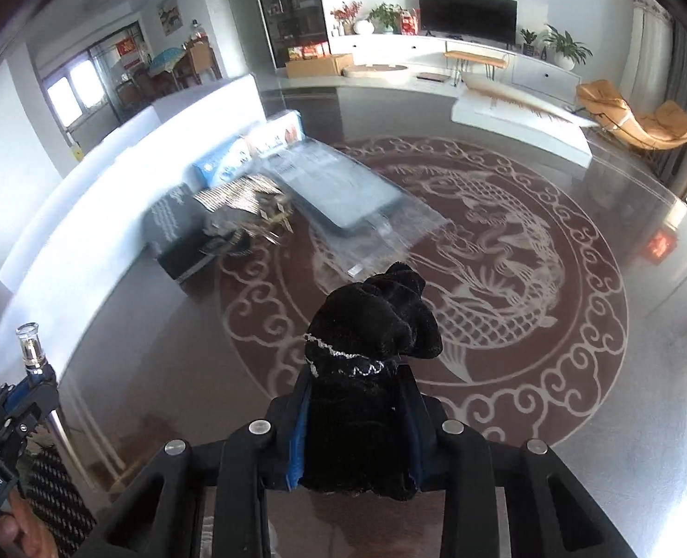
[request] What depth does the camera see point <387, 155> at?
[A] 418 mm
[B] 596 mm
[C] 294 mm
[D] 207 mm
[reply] [C] 294 mm
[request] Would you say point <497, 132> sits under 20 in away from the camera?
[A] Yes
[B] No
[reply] [A] Yes
